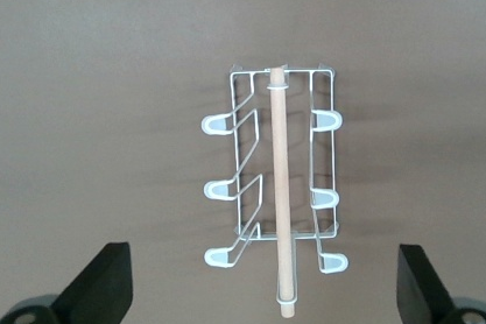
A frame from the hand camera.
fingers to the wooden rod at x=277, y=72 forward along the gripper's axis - 258 mm
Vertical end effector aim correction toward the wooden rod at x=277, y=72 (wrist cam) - Up
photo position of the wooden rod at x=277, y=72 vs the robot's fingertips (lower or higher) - Higher
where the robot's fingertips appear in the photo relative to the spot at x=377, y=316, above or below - Above
